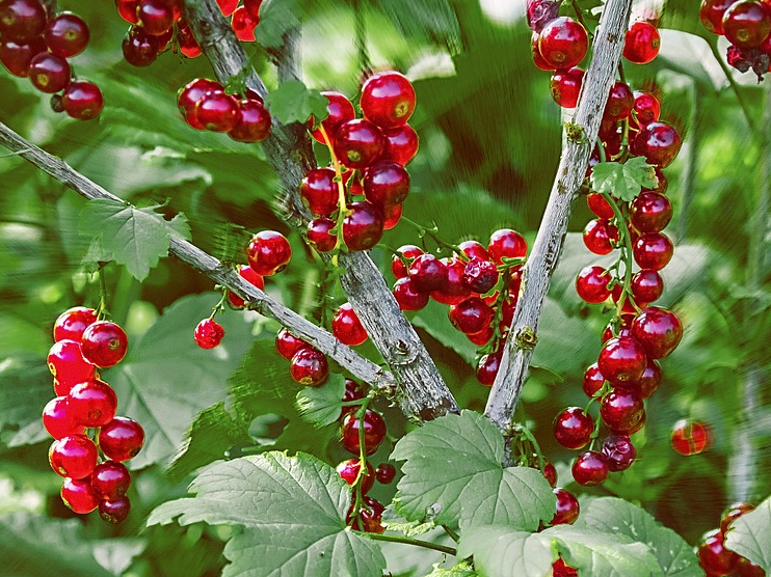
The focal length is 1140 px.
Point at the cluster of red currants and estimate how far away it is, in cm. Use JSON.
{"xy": [88, 416], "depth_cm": 24.1}
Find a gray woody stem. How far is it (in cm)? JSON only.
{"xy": [177, 245], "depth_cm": 22.4}
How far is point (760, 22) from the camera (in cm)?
22.0
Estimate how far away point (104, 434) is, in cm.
24.6
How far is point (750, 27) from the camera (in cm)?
22.0
